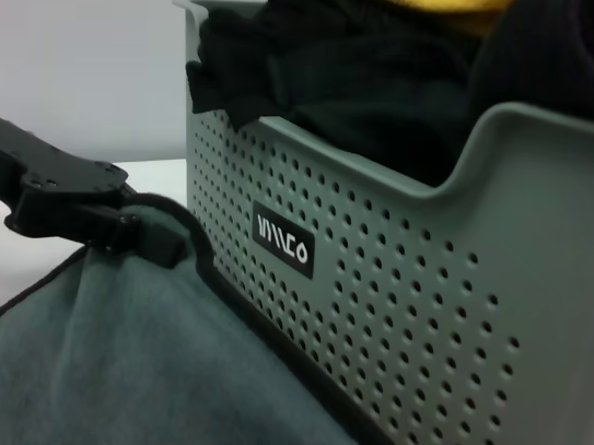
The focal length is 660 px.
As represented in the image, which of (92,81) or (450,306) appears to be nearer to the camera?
(450,306)

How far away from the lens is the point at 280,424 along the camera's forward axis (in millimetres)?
305

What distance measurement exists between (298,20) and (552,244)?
0.21m

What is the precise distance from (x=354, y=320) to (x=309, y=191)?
0.06m

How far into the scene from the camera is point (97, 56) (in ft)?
2.23

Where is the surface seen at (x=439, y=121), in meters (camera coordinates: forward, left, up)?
(0.273, -0.059, 0.042)

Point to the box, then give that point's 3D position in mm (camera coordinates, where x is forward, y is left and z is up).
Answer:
(397,314), at (264, -40, -37)

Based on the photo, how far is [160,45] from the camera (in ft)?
2.31

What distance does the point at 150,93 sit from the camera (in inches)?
28.31

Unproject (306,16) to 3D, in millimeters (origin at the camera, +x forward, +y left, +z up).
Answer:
(368, -5, 114)

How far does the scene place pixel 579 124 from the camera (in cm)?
18.8

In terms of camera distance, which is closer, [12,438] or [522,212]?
[522,212]

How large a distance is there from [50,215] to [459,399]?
0.768 ft

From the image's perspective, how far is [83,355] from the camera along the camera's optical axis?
347mm

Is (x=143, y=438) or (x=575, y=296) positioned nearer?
(x=575, y=296)

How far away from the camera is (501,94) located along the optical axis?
208 mm

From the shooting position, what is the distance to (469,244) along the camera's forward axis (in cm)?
22.9

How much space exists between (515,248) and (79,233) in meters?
0.25

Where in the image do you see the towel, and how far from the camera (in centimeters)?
(102, 377), 33.9 centimeters
